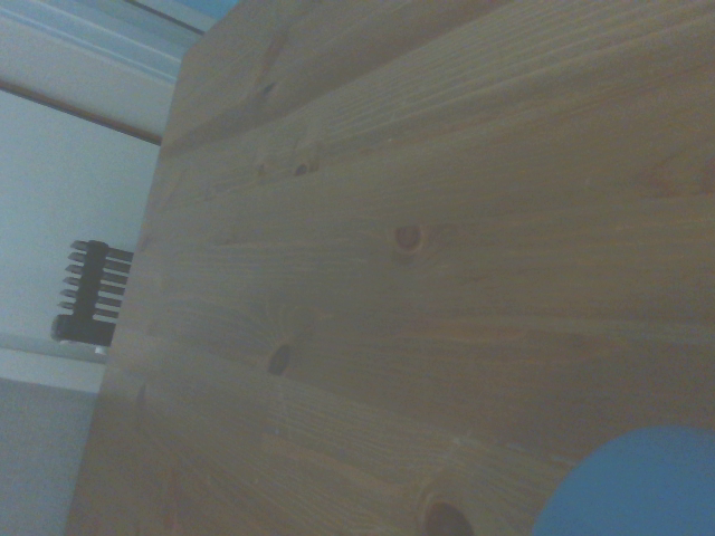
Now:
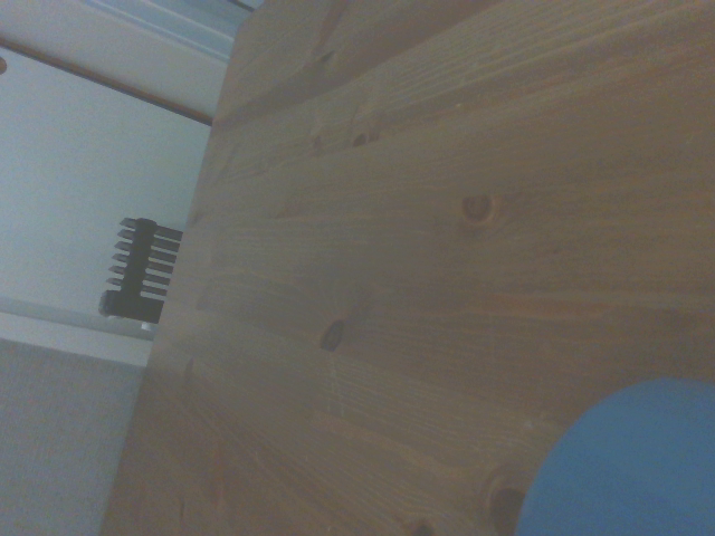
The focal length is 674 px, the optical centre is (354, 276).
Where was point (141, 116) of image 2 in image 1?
[89, 137]
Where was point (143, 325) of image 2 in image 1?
[97, 349]
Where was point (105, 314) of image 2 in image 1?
[57, 338]
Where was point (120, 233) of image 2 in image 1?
[70, 256]
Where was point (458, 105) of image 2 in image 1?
[390, 140]
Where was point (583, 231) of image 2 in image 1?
[500, 261]
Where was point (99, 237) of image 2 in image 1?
[49, 260]
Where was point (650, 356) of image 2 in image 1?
[557, 376]
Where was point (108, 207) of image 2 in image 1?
[58, 229]
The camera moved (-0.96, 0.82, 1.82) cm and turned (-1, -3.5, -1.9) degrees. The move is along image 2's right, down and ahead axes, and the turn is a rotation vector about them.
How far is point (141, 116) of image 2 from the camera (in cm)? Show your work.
Match in image 1: (89, 137)
Lens distortion: small
Corrected for the turn = (89, 137) rotated by (1, 3.5, 1.9) degrees = (139, 120)
Parallax in y = 120 − 116 = 4 px, too small to triangulate
Estimated depth ≈ 252.8 cm
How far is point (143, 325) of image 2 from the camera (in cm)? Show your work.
Match in image 1: (97, 349)
Lens distortion: small
Corrected for the turn = (97, 349) rotated by (1, 3.5, 1.9) degrees = (141, 328)
Parallax in y = 328 − 325 = 3 px, too small to triangulate
Estimated depth ≈ 213.8 cm
